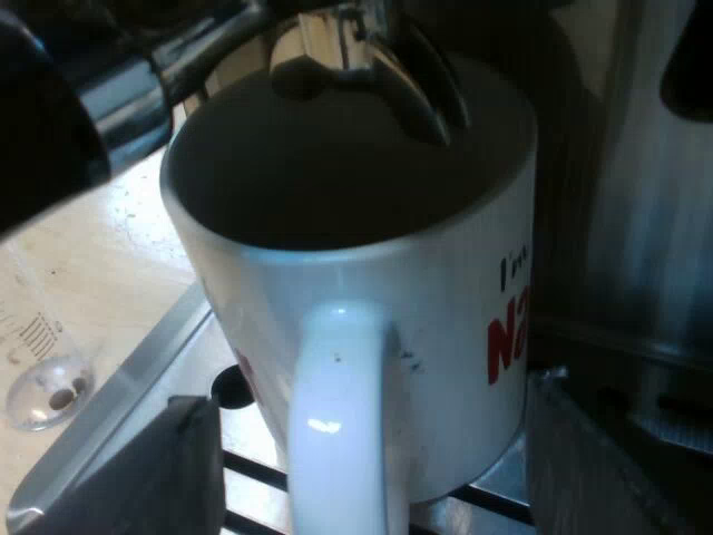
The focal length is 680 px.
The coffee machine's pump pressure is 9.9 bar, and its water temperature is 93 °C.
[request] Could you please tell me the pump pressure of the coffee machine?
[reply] 9.9 bar
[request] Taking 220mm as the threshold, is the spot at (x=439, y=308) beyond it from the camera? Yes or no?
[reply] no
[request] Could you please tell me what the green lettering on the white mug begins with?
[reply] The lettering is red and black, not green.
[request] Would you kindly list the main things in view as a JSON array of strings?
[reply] ["white mug", "metal spouts", "black and chrome handle", "metal drip tray", "small clear container with markings", "gripper fingers"]
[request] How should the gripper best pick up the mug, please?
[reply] Grasp it by its handle and keep it upright.
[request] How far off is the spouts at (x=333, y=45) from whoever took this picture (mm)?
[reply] 125mm
